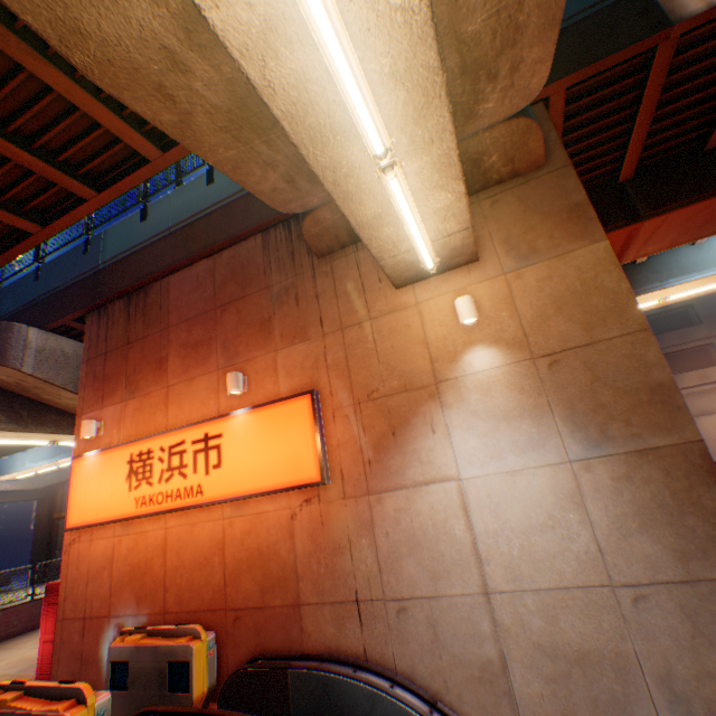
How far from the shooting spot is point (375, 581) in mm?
5488

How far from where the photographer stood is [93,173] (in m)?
7.08

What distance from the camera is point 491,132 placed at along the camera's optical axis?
18.3 feet

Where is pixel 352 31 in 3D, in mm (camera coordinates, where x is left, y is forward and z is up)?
(39, 2742, 2498)

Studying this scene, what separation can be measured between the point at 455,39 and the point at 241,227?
6312mm

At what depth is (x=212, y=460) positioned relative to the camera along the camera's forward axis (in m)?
7.04

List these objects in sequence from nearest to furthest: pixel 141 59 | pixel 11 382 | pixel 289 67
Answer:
pixel 289 67, pixel 141 59, pixel 11 382

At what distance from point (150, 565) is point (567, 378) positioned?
845 cm

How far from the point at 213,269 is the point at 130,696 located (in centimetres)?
823

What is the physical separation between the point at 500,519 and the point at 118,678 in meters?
6.96

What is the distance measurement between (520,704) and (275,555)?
398 centimetres

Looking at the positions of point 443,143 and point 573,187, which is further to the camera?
point 573,187

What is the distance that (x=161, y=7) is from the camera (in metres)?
2.90

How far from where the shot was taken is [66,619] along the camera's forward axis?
7742 mm

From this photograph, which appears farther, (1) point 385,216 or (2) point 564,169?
(2) point 564,169

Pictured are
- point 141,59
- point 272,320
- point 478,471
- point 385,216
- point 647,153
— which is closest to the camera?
point 141,59

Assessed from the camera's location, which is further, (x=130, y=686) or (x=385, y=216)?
(x=130, y=686)

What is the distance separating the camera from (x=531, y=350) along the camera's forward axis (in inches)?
214

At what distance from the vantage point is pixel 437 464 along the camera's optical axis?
5.55 meters

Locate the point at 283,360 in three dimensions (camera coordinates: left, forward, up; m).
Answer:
(1.50, 7.20, -0.06)

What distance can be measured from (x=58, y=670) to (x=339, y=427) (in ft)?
26.3

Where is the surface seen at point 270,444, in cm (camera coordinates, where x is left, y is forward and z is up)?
(162, 661, -160)

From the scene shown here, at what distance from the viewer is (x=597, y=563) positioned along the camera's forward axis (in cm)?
451
